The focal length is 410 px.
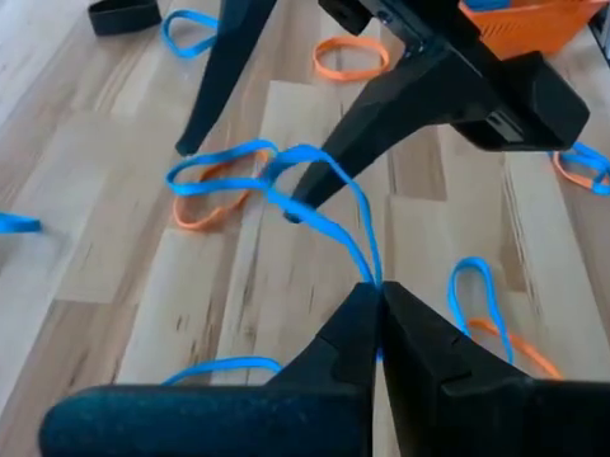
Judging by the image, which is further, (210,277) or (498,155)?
(498,155)

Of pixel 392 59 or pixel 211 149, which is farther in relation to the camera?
pixel 392 59

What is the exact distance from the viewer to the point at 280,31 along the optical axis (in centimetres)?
36.2

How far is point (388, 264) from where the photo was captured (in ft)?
0.80

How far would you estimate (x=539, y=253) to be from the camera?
0.827 ft

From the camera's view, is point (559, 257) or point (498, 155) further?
point (498, 155)

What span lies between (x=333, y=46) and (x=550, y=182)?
210mm

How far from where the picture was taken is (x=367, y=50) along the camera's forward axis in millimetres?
356

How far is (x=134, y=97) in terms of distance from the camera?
0.31m

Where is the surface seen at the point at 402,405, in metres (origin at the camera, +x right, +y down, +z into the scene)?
(0.019, 0.034, 0.078)

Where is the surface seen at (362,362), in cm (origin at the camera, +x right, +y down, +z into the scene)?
(0.9, 2.1, 6.3)

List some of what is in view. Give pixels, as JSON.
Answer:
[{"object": "blue rubber band", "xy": [315, 205]}]

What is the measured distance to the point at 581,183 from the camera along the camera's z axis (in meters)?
0.28

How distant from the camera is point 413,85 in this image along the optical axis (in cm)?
12.9

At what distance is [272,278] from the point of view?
0.771 feet

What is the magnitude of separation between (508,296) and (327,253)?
0.366 feet

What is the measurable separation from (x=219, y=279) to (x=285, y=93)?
0.16 m

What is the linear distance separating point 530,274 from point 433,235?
0.06 m
